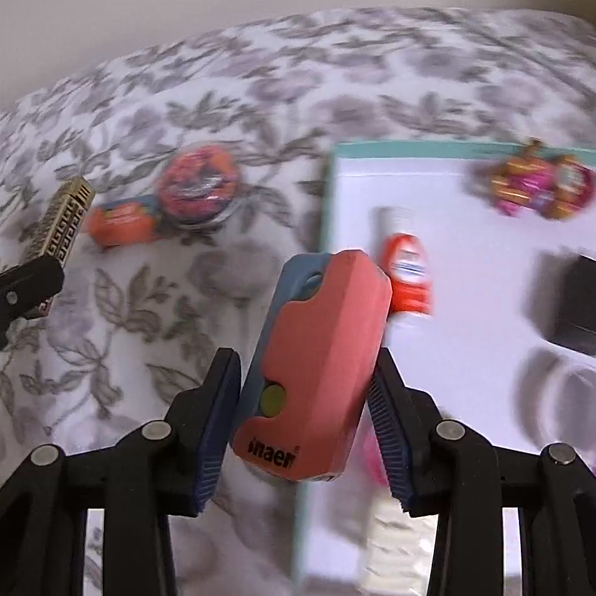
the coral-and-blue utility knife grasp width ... 1.3 inches
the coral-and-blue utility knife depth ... 3.9 inches
